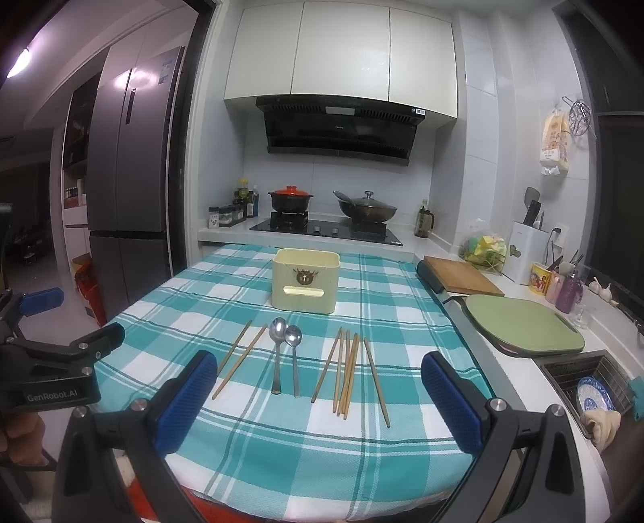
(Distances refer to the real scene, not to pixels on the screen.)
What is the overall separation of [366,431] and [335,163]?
1.50 meters

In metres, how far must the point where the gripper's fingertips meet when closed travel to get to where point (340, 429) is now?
0.25

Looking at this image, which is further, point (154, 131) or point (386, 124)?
point (386, 124)

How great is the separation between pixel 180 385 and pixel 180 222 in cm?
115.0

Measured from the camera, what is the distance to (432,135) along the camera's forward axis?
51.19 inches

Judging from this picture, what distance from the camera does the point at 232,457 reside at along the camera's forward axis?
238 millimetres

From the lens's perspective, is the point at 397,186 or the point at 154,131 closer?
the point at 154,131

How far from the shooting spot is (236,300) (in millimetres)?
631

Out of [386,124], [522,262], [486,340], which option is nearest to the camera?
[486,340]

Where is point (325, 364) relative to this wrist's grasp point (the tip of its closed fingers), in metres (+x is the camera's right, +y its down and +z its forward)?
(0.014, 0.120, 0.304)

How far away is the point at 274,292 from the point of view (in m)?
0.60

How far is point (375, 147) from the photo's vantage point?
4.233 ft

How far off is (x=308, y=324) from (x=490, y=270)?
0.84 meters

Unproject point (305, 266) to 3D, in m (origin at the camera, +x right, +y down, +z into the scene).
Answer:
(-0.028, -0.028, 0.565)

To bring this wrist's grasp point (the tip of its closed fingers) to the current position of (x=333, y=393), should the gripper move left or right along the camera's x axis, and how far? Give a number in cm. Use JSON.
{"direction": "right", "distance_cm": 2.4}

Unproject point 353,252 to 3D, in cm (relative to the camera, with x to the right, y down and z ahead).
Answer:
(15.4, -11.1, 106.5)

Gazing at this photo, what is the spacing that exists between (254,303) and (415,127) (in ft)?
4.14

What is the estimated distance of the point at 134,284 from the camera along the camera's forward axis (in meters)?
1.21

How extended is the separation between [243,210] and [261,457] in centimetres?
138.7

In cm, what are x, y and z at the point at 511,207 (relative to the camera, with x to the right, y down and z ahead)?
(86.1, -31.6, 81.6)

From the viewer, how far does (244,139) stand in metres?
1.41

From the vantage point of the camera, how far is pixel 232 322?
1.745ft

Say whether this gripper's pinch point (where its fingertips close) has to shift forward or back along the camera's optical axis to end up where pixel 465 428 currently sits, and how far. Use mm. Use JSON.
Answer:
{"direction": "back", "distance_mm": 63}

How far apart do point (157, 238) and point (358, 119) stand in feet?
4.14

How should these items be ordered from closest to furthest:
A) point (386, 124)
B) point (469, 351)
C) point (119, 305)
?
point (469, 351) < point (386, 124) < point (119, 305)

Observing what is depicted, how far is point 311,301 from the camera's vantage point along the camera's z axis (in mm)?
597

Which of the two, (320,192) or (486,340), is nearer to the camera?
(486,340)
